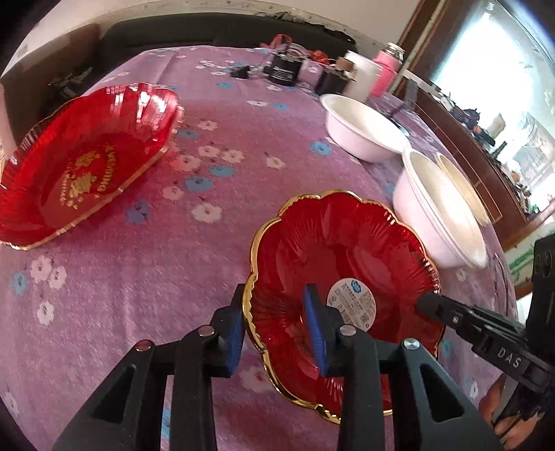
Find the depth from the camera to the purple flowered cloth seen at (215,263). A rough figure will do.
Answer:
around 5 inches
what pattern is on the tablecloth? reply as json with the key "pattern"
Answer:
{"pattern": "floral"}
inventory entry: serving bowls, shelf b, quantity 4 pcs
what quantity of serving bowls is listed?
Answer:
4 pcs
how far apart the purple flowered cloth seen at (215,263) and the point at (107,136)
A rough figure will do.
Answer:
around 8 inches
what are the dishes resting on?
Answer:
a table with a purple flowered cloth
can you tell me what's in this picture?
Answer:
a black gripper is reaching over a shiny red bowl with a gold rim, with another red dish, some white dishes and a few other items around it.
